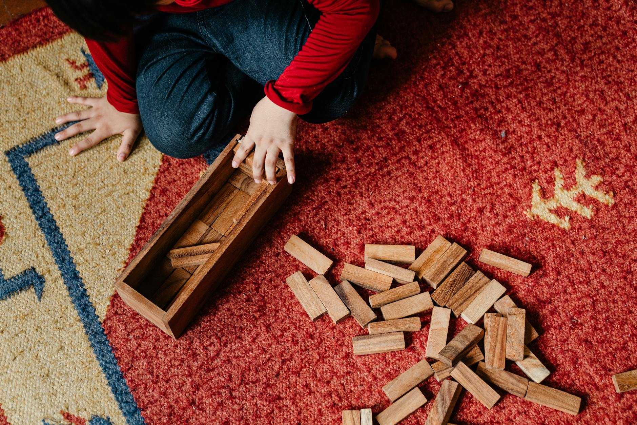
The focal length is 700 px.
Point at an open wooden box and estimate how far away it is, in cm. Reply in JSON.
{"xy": [201, 225], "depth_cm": 96.3}
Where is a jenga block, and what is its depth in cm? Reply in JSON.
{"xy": [553, 398], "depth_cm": 89.3}
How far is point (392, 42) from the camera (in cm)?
109.5
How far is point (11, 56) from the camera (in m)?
1.086
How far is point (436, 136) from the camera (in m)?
1.040
